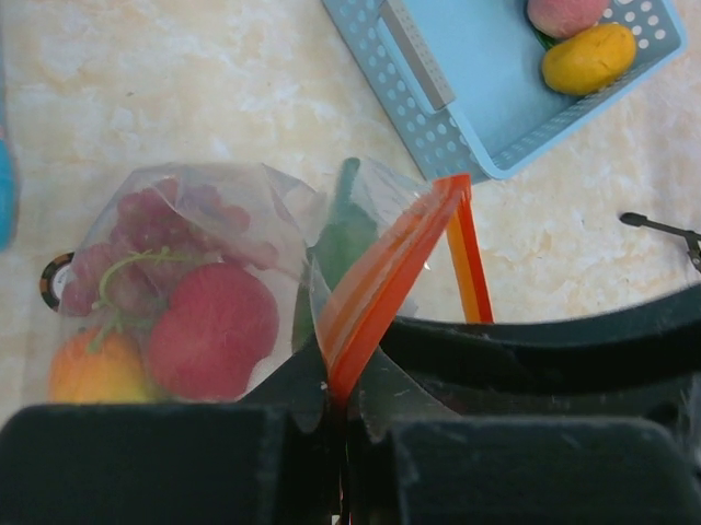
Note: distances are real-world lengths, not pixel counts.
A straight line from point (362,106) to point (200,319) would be 0.223 meters long.
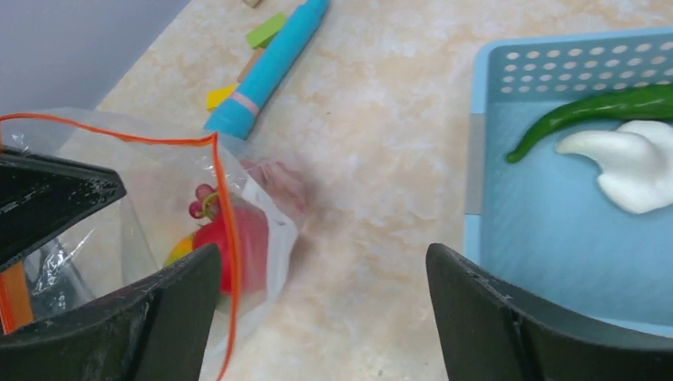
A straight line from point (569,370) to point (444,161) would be 0.334 meters long.
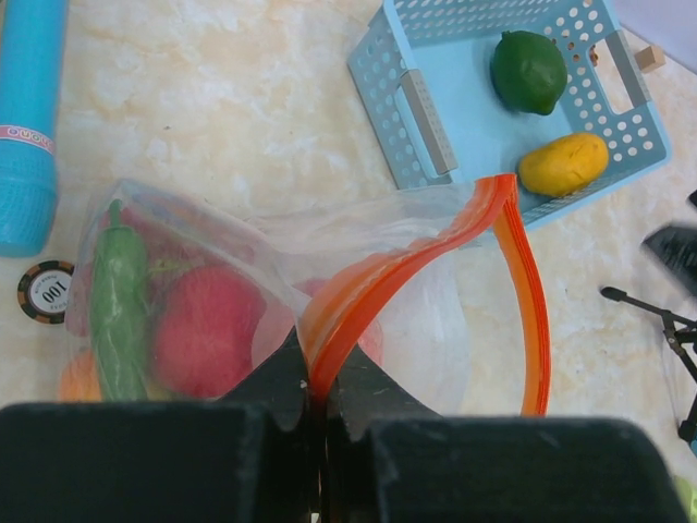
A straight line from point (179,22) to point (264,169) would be 0.131 meters long.
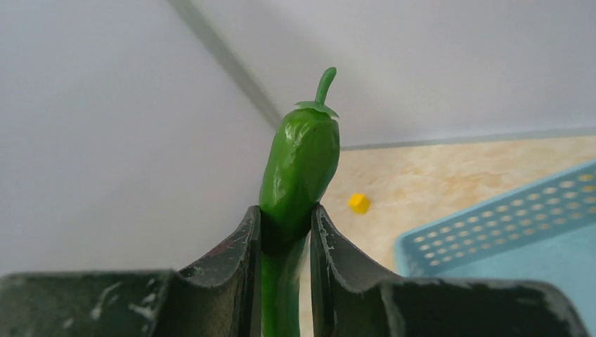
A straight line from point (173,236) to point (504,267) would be 0.603 meters long.
